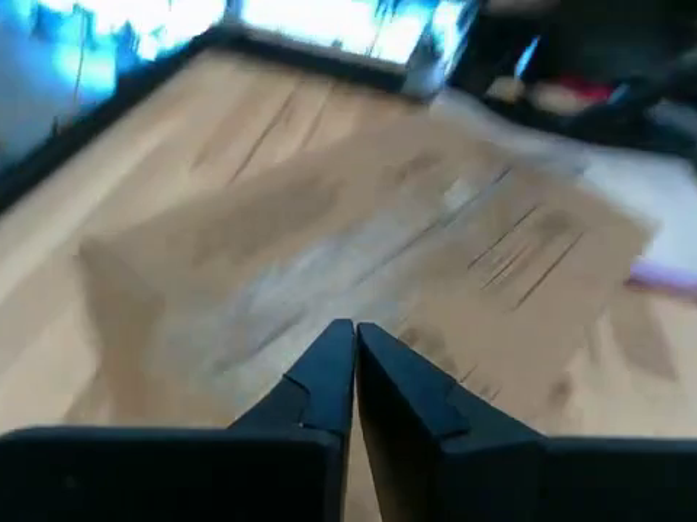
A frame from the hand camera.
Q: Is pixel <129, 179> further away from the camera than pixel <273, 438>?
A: yes
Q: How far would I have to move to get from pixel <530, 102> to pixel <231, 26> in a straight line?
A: around 43 cm
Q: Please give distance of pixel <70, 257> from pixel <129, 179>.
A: around 11 cm
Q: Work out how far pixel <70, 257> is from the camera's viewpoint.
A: around 34 cm
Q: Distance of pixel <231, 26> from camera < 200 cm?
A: yes
